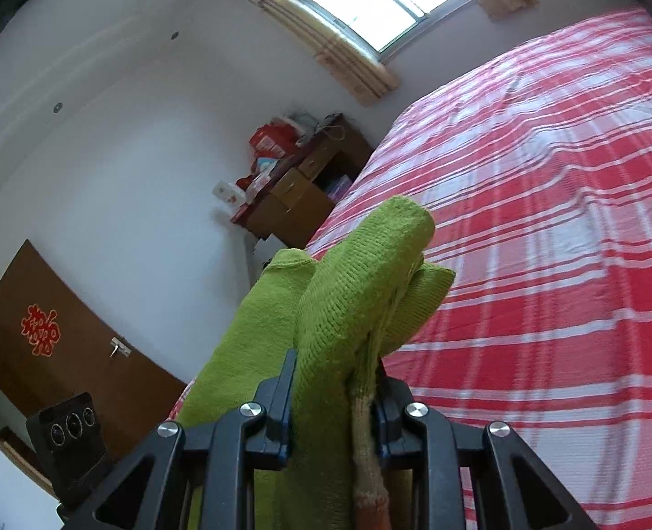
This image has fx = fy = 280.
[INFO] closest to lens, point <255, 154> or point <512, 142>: Point <512, 142>.
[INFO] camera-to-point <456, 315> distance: 0.21m.
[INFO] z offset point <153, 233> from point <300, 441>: 1.60m.
